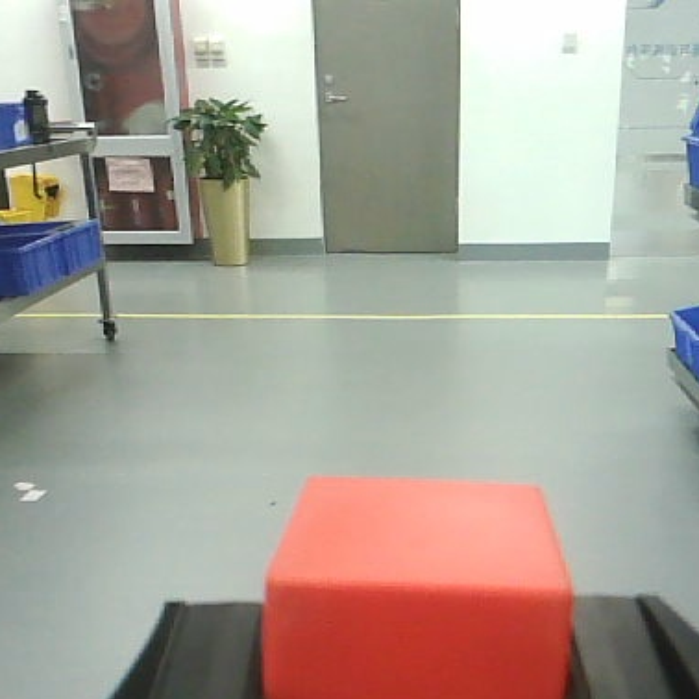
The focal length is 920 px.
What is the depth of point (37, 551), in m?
2.17
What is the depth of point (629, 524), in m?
2.24
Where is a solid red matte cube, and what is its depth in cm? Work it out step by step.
Pixel: (416, 614)
Endpoints: (263, 653), (566, 668)
Apparent span = sqrt((566 - 263)**2 + (668 - 653)**2) = 303 px
Real span ~ 3.3 cm
Distance = focal length * real span / apparent span = 920 * 3.3 / 303 = 10.0 cm
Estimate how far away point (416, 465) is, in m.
2.59
